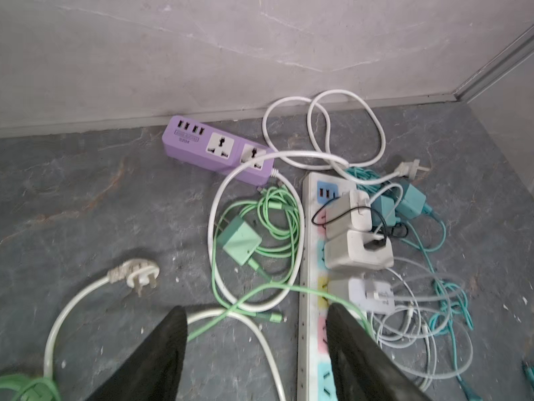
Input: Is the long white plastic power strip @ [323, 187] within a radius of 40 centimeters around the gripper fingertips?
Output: Yes
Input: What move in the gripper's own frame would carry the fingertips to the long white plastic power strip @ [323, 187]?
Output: Right 10.2 centimeters, down 5.8 centimeters, forward 23.7 centimeters
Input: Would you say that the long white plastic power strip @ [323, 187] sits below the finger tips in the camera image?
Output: No
